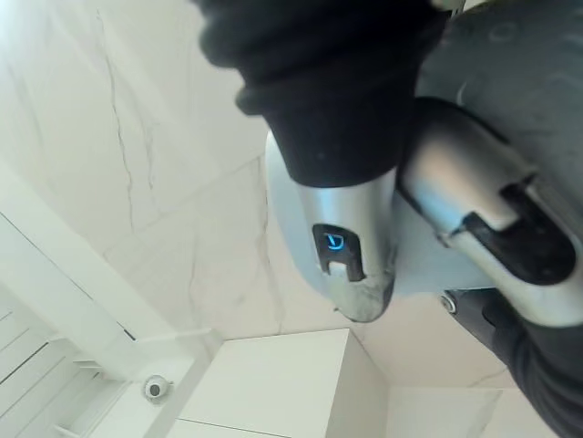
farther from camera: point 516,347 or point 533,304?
point 516,347

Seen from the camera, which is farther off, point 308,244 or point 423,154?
point 308,244

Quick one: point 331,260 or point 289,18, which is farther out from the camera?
point 331,260

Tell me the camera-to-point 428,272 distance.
9.1 centimeters

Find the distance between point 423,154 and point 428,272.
4.5 centimeters

